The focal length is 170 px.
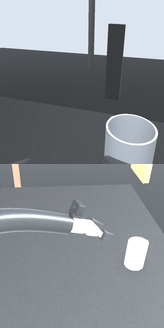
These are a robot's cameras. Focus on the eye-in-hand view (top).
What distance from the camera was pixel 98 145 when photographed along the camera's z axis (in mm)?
355

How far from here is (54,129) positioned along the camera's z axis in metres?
0.408

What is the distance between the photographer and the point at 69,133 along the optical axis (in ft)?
1.287

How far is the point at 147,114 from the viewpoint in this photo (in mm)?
1821

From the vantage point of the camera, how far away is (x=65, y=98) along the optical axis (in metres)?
2.220

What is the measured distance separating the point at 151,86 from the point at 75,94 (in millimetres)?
1217

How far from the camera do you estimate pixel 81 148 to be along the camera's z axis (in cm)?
34.7

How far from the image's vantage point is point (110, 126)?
0.264 m

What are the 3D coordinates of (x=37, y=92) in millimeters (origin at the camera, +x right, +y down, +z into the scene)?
(-623, 153, 2399)

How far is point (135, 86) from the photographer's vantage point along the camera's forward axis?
2592 millimetres

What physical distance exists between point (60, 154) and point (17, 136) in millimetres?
119

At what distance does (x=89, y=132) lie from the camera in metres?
0.397

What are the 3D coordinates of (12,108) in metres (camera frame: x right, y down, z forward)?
(-0.207, 0.078, 0.508)

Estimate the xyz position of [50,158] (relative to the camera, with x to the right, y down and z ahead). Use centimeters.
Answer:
(-6.1, 14.7, 32.6)

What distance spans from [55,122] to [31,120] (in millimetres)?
65
